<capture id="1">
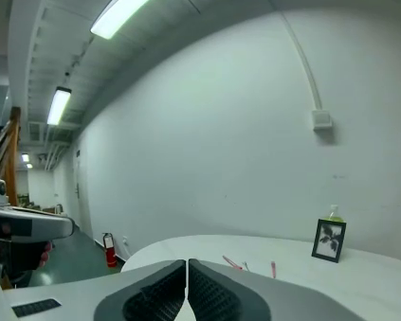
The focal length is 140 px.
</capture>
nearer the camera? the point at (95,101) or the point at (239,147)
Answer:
The point at (239,147), it seems.
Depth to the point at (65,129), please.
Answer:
The depth is 2781 mm.
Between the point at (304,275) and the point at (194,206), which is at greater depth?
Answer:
Probably the point at (194,206).
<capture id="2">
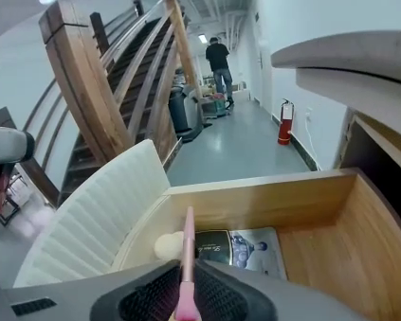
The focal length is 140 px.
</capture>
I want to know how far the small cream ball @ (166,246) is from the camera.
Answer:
146 mm from the camera.
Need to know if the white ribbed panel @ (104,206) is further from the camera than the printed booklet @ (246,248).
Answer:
Nope
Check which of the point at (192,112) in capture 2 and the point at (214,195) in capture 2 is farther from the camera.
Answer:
That would be the point at (192,112) in capture 2.
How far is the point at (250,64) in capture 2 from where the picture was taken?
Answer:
3773 mm from the camera.
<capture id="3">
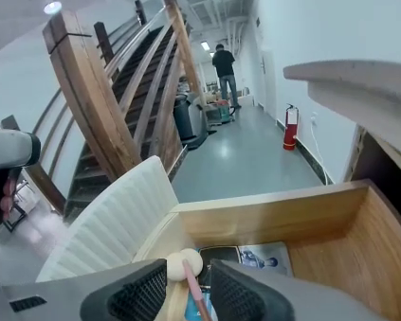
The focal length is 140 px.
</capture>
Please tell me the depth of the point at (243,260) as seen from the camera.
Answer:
Roughly 169 mm from the viewpoint.
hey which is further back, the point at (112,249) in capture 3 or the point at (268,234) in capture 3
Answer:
The point at (268,234) in capture 3 lies farther out.
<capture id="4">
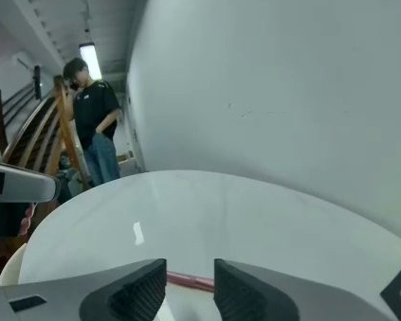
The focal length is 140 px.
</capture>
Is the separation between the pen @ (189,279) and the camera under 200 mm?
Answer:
Yep
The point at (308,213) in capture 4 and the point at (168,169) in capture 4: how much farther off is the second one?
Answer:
About 1090 mm.
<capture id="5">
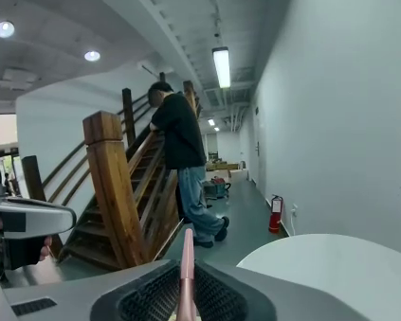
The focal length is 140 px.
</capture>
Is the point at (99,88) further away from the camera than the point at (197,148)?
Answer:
Yep
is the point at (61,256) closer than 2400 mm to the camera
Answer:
Yep
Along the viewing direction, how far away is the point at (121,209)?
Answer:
Looks like 697 mm.
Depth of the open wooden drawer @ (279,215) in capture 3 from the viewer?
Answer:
Around 158 mm.
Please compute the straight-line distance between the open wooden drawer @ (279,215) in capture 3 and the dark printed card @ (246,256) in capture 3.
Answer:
Straight line: 79 mm.
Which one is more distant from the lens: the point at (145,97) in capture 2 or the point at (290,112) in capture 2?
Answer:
The point at (290,112) in capture 2.
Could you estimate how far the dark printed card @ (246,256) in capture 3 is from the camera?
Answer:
175 mm.
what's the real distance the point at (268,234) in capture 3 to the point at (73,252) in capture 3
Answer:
Roughly 222 mm.
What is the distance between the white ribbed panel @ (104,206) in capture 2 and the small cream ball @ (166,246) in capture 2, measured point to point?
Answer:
About 86 mm.
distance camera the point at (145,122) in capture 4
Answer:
1863 mm.
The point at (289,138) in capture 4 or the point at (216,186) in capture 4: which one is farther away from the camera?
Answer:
My answer is the point at (216,186) in capture 4.
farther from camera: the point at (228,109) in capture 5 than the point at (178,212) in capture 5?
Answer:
Yep
